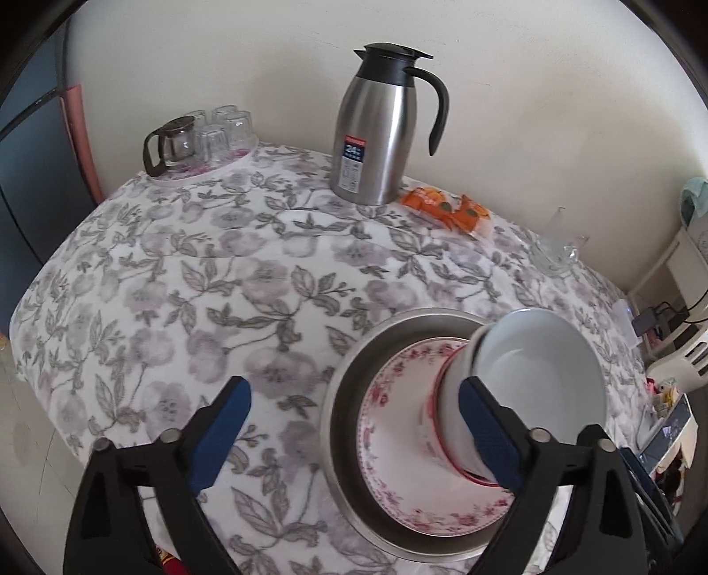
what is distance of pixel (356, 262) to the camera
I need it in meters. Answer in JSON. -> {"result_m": 0.354}
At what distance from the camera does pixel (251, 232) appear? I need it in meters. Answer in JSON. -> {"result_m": 0.355}
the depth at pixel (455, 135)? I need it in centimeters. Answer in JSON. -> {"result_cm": 43.6}
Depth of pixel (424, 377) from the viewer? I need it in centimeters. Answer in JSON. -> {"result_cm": 23.9}
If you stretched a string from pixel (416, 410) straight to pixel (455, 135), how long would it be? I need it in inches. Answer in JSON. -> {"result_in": 19.8}
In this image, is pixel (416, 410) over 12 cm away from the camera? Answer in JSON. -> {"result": true}
